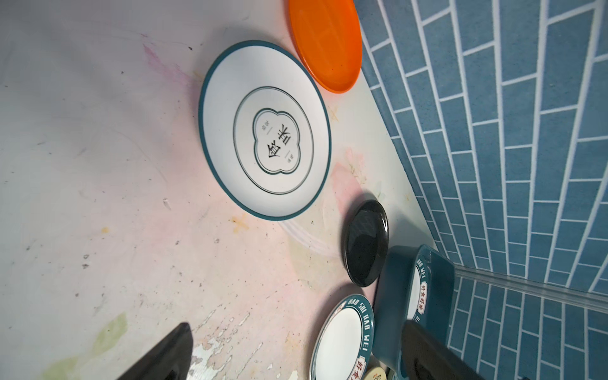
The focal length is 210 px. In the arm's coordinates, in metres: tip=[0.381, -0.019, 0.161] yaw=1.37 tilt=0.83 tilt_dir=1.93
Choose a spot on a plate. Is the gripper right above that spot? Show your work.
Plate: pixel (262, 114)
Spot straight below the gripper: (185, 257)
Gap right in the image ≈ 0.082 m
Gap up in the image ≈ 0.141 m
Image right, in the arm's axes = (cos(yaw), sin(yaw)) = (cos(1.37), sin(1.37)) = (0.199, 0.980)
Image up, in the arm's axes = (-sin(yaw), cos(yaw)) = (-0.980, 0.199)
Move = gap right * image right + gap up * image up = 0.082 * (0.199, 0.980) + 0.141 * (-0.980, 0.199) = (-0.122, 0.108) m
Target = tip + move = (0.381, -0.019) + (-0.122, 0.108) = (0.259, 0.089) m
Distance to move = sqrt((-0.122)^2 + 0.108^2) = 0.163 m
Lined up (within 0.02 m)? 0.163 >= 0.02, so no
